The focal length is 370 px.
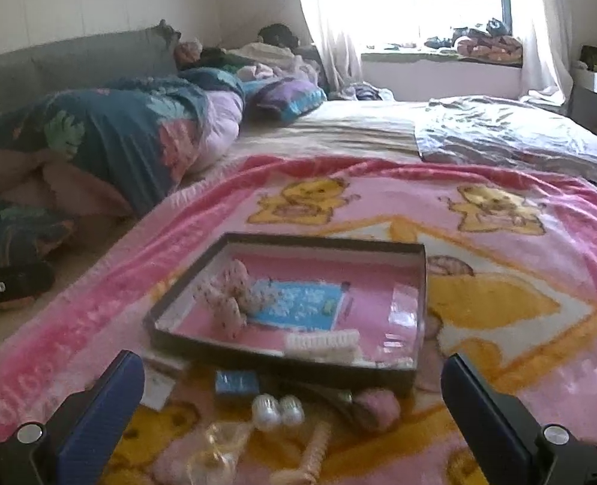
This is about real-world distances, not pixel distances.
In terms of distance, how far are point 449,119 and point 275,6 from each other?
208.6cm

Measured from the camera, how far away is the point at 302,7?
2.453 m

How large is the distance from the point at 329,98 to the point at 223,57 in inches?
30.83

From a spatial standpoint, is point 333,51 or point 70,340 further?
point 333,51

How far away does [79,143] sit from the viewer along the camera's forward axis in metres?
0.588

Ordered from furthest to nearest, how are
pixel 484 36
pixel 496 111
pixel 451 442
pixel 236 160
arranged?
pixel 484 36, pixel 496 111, pixel 236 160, pixel 451 442

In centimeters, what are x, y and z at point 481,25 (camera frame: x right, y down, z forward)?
(146.4, -174.5, 230.5)

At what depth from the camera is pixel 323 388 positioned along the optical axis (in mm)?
328

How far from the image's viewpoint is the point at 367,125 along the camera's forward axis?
1310mm

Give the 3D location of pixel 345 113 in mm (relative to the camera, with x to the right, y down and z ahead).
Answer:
(204, -565, 1529)

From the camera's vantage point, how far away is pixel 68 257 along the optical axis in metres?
0.668

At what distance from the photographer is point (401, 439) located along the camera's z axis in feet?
0.899

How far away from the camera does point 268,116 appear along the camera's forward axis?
1424 mm

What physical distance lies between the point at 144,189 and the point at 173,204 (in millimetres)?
73

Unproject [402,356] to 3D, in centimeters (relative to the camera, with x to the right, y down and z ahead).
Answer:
(10.8, 11.7, 35.8)

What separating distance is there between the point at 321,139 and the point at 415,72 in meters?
1.949

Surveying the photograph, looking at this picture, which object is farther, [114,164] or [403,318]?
[114,164]

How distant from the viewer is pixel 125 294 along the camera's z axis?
526 mm

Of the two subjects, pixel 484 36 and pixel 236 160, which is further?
pixel 484 36

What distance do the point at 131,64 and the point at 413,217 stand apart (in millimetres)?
1818

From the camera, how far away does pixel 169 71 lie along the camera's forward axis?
77.12 inches

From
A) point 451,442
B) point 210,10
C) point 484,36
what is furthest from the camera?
point 210,10

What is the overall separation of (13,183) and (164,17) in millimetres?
2097
